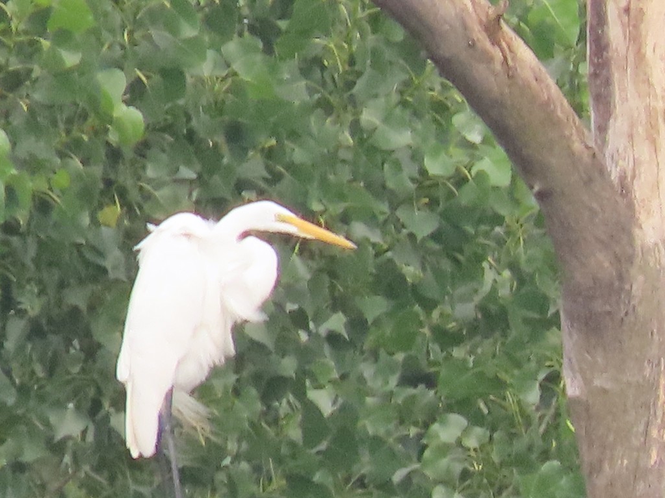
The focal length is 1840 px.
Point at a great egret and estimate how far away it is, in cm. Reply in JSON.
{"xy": [195, 312], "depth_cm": 272.9}
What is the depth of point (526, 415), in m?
3.018
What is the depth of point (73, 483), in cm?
312.9
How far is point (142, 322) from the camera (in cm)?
265.3
